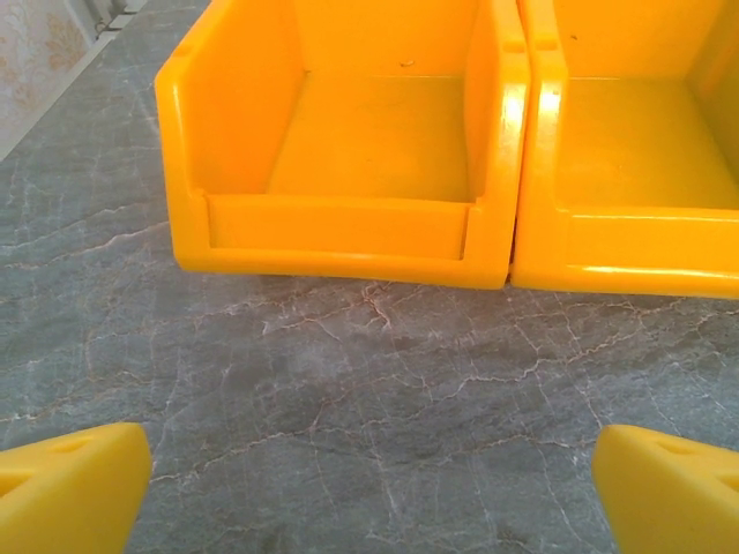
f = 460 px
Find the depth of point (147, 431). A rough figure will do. about 16 centimeters
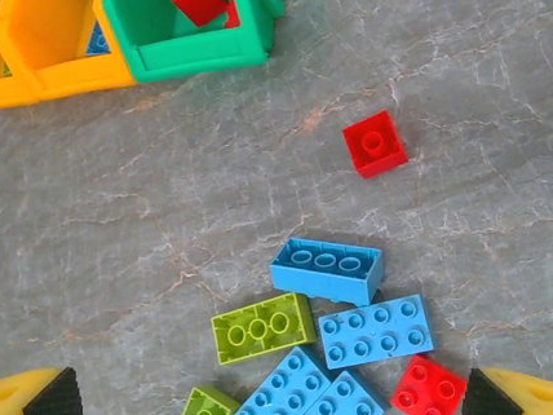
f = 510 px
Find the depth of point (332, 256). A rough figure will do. about 32 centimeters
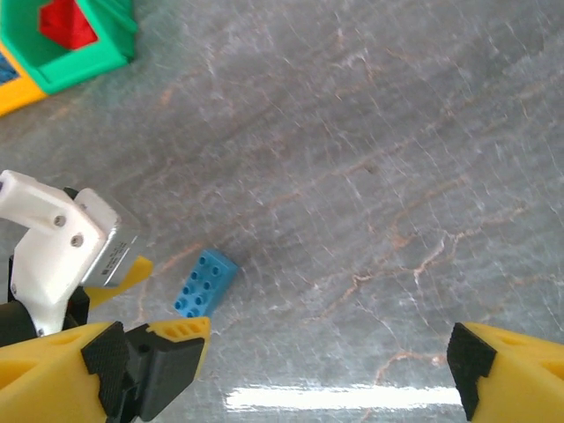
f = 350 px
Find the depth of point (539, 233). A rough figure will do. about 24 centimeters
